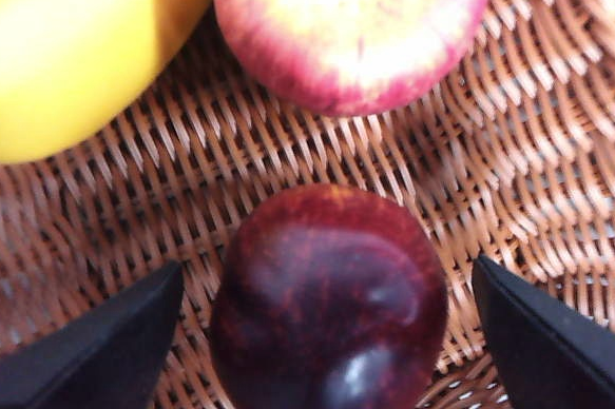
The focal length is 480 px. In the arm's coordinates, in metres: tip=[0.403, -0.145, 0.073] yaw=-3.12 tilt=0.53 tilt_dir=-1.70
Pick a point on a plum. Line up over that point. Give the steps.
Plum: at (329, 298)
Where the gripper would land: (333, 271)
Error right in the picture ≈ -0.003 m
Error up in the picture ≈ -0.003 m
Picture right, in the arm's axes = (cos(yaw), sin(yaw)) = (cos(-3.12), sin(-3.12)) = (-1.000, -0.022)
Picture up, in the arm's axes = (-sin(yaw), cos(yaw)) = (0.022, -1.000)
Move = error right × picture right + error up × picture up = -0.003 × (-1.000, -0.022) + (-0.003) × (0.022, -1.000) = (0.003, 0.003) m
Goal = tip + move = (0.403, -0.145) + (0.003, 0.003) = (0.406, -0.142) m
Distance to move = √(0.003² + 0.003²) = 0.004 m
Lined up to begin with (within 0.02 m)? 0.004 < 0.02, so yes
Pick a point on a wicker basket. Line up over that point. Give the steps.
Wicker basket: at (533, 145)
Where the gripper would land: (333, 271)
Error right in the picture ≈ 0.064 m
Error up in the picture ≈ 0.036 m
Picture right, in the arm's axes = (cos(yaw), sin(yaw)) = (cos(-3.12), sin(-3.12)) = (-1.000, -0.022)
Picture up, in the arm's axes = (-sin(yaw), cos(yaw)) = (0.022, -1.000)
Move = error right × picture right + error up × picture up = 0.064 × (-1.000, -0.022) + 0.036 × (0.022, -1.000) = (-0.063, -0.037) m
Goal = tip + move = (0.403, -0.145) + (-0.063, -0.037) = (0.340, -0.182) m
Distance to move = √((-0.063)² + (-0.037)²) = 0.073 m
Lined up to begin with (within 0.02 m)? 0.073 ≥ 0.02, so no
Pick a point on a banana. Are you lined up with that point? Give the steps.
Banana: at (84, 30)
Where the gripper would land: (333, 271)
Error right in the picture ≈ -0.057 m
Error up in the picture ≈ 0.055 m
Picture right, in the arm's axes = (cos(yaw), sin(yaw)) = (cos(-3.12), sin(-3.12)) = (-1.000, -0.022)
Picture up, in the arm's axes = (-sin(yaw), cos(yaw)) = (0.022, -1.000)
Move = error right × picture right + error up × picture up = -0.057 × (-1.000, -0.022) + 0.055 × (0.022, -1.000) = (0.058, -0.054) m
Goal = tip + move = (0.403, -0.145) + (0.058, -0.054) = (0.461, -0.199) m
Distance to move = √(0.058² + (-0.054)²) = 0.079 m
Lined up (within 0.02 m)? 0.079 ≥ 0.02, so no
